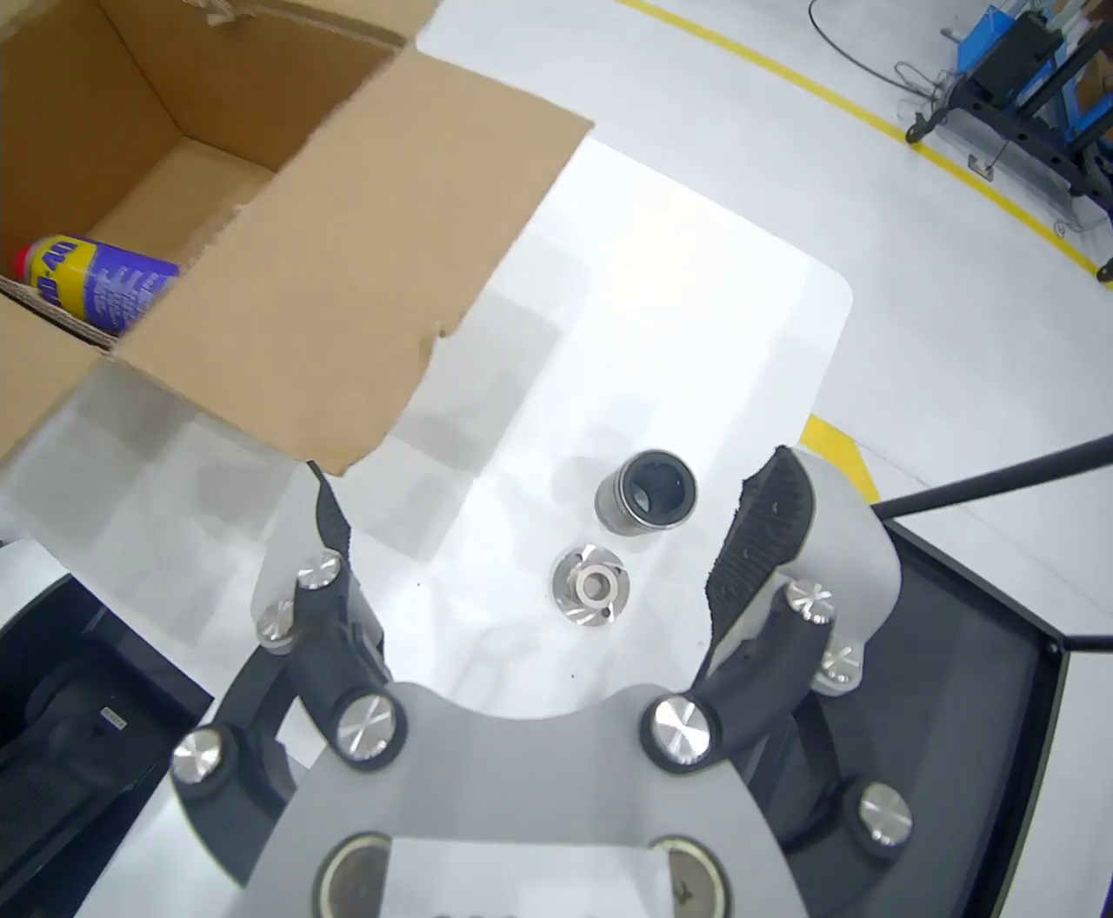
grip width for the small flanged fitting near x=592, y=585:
2 inches.
